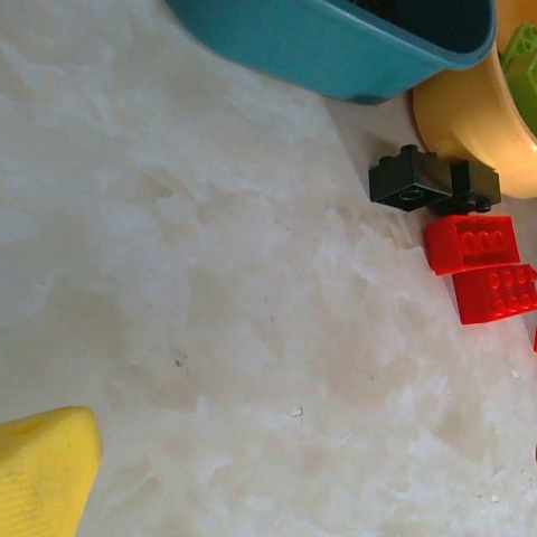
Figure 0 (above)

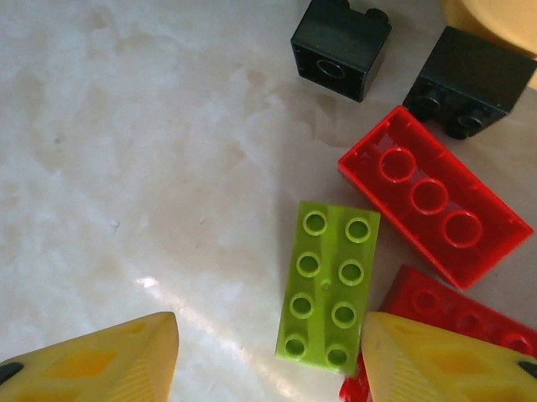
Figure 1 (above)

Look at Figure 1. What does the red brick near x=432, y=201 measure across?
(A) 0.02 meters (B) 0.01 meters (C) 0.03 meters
(C) 0.03 meters
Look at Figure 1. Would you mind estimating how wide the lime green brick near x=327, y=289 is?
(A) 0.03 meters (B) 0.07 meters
(A) 0.03 meters
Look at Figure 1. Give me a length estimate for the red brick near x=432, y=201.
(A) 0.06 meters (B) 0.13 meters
(A) 0.06 meters
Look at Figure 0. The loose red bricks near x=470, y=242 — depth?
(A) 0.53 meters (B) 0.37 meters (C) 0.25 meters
(C) 0.25 meters
